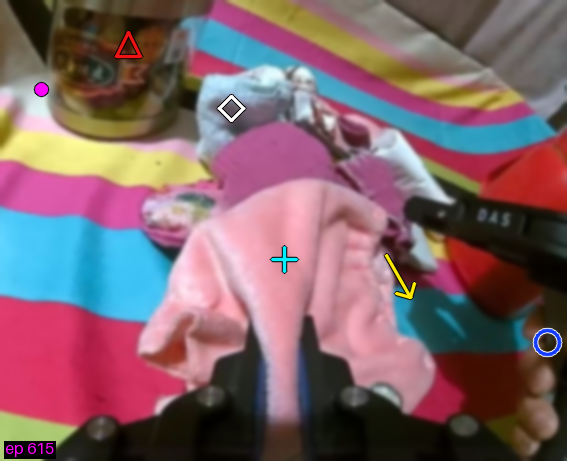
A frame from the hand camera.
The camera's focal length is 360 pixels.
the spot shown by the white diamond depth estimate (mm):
250
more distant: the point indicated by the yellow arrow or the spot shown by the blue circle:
point indicated by the yellow arrow
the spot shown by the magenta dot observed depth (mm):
253
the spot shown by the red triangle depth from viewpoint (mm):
208
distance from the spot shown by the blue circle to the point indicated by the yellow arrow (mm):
152
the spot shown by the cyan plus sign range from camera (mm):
120
